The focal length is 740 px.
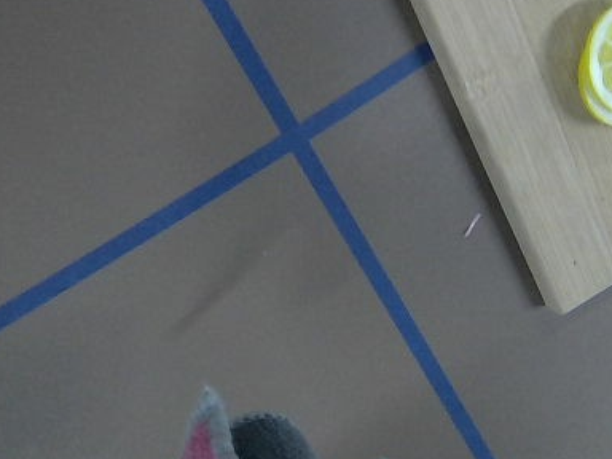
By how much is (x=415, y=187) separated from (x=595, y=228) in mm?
106

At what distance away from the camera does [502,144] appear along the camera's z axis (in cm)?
38.2

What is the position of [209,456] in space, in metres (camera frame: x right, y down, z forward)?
(-0.025, 0.058, 0.189)

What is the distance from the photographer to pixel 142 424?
387 mm

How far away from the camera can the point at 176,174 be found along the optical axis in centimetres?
35.9

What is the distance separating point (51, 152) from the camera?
0.343 metres

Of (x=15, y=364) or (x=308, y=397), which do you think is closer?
(x=15, y=364)

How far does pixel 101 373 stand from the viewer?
37.5cm

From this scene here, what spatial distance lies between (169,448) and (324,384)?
9.0 cm

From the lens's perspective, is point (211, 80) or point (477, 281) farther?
point (477, 281)

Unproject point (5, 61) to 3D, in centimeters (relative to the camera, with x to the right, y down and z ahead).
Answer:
(-13.2, -7.4, 32.9)

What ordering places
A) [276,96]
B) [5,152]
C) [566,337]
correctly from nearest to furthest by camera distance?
[5,152]
[276,96]
[566,337]

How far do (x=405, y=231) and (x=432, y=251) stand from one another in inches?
0.79

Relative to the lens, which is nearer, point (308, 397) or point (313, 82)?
point (313, 82)

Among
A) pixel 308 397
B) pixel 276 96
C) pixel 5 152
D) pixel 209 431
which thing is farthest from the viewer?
pixel 308 397

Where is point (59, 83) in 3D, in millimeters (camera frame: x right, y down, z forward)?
(-111, -66, 337)

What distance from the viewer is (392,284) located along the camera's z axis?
1.319ft

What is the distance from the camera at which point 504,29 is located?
36.7 centimetres

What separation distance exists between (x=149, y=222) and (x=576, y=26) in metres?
0.235

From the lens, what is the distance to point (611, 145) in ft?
1.305

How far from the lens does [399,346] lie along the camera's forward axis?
41.3 centimetres

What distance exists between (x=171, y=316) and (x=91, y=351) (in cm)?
4.3

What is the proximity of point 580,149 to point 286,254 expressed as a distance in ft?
0.545
